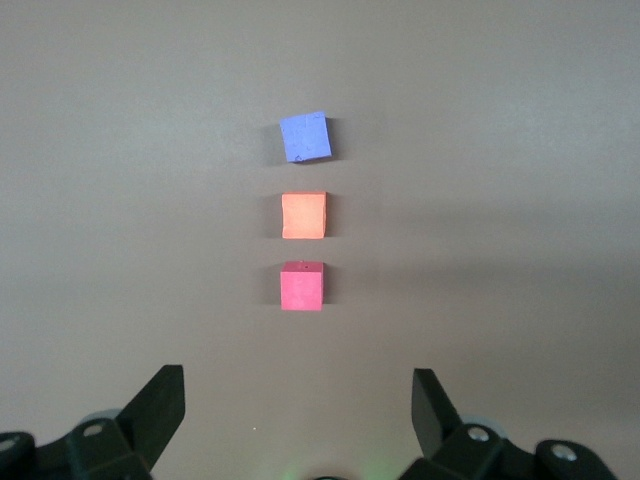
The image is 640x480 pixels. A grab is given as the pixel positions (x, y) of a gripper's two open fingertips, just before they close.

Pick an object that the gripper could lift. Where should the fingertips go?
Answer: [[279, 143], [335, 134]]

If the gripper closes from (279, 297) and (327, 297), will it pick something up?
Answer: Yes

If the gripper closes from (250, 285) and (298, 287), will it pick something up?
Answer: No

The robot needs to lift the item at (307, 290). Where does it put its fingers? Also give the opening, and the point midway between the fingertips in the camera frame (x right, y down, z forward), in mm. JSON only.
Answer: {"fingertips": [[278, 284], [329, 284]], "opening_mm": 79, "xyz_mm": [-30, 62, 596]}

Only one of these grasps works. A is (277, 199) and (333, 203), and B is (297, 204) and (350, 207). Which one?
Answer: A

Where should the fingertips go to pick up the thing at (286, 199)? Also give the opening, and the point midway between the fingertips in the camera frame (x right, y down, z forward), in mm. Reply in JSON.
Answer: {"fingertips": [[278, 213], [332, 214]], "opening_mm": 79, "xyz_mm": [-26, -45, 574]}

